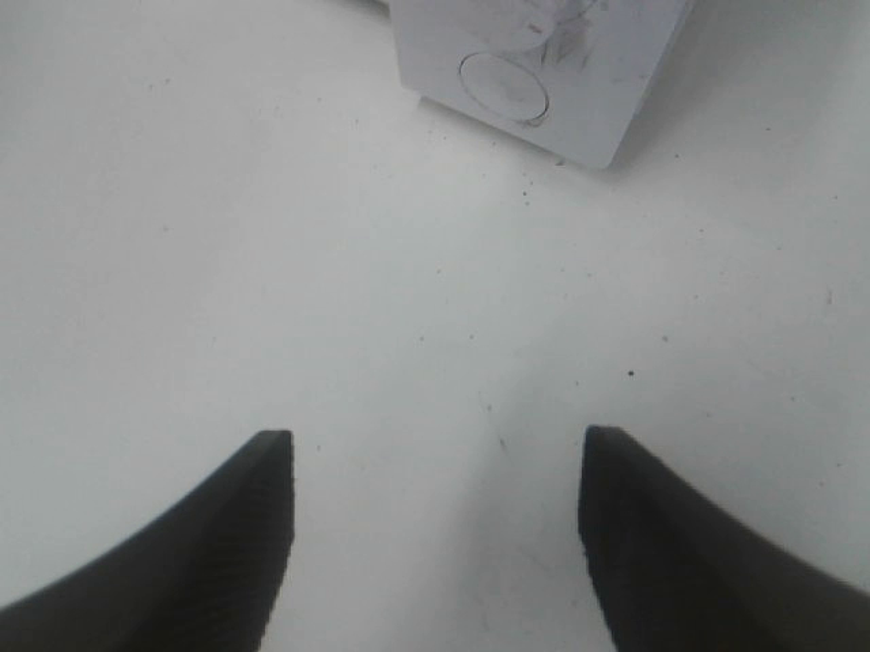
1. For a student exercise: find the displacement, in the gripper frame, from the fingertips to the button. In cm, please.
The end effector reaches the button with its fingertips after moving 2.7 cm to the right, 5.7 cm up and 15.2 cm forward.
